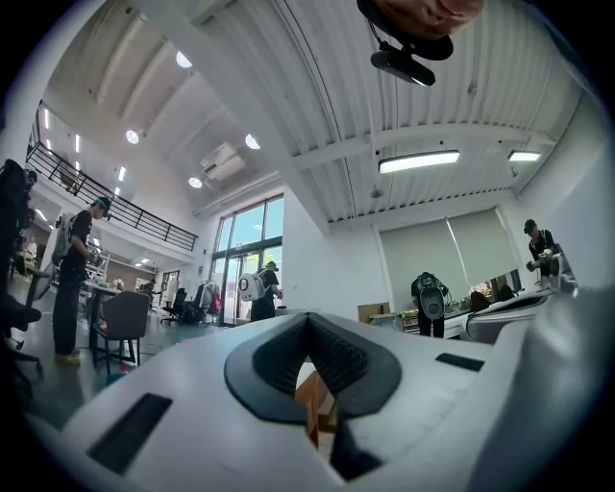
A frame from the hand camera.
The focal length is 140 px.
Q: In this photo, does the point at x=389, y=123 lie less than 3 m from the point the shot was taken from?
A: yes
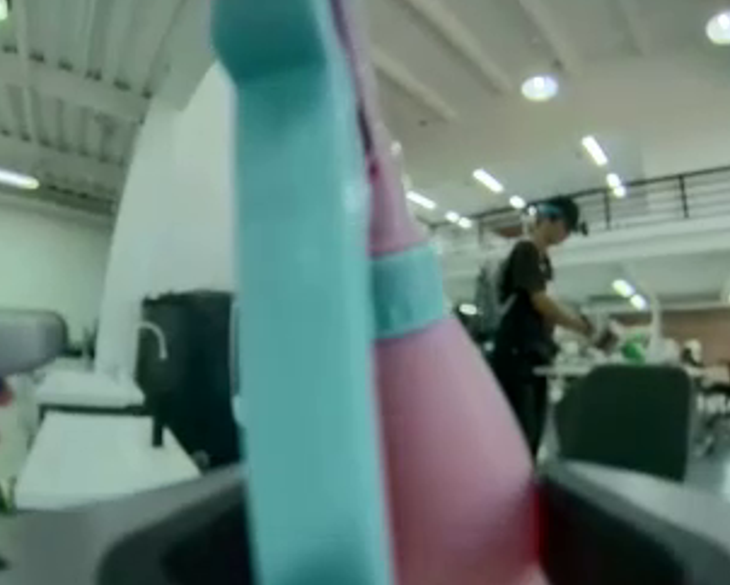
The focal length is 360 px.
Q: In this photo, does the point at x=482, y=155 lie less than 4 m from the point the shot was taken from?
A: no
